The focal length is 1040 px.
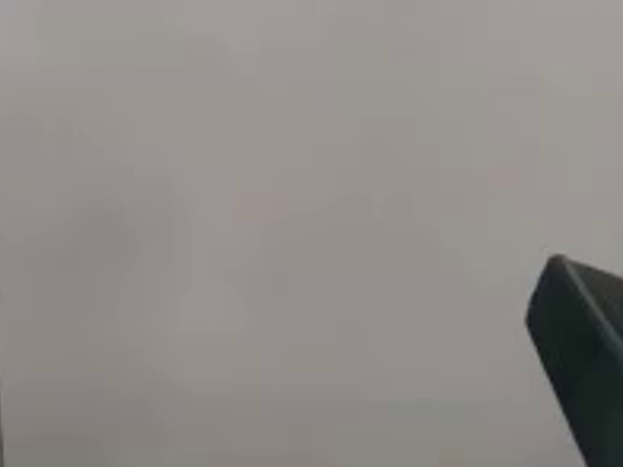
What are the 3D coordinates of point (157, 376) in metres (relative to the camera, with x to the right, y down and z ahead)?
(-0.096, 0.088, 0.629)

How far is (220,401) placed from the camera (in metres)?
0.646

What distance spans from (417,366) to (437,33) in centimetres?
20.9

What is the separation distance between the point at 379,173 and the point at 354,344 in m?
0.115

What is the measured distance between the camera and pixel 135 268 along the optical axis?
1.911 feet

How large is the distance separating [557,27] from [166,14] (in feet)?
0.608

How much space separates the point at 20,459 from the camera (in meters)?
0.655

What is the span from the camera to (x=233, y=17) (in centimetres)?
51.3

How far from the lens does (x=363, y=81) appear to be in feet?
1.773

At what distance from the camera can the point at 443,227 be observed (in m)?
0.592

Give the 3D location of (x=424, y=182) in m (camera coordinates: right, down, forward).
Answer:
(0.055, -0.025, 0.576)

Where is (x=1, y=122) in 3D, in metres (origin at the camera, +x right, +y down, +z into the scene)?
(-0.161, -0.059, 0.524)

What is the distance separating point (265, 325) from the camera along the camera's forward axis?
61.6 centimetres

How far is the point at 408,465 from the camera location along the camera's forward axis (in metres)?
0.692

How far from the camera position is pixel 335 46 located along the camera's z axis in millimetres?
528
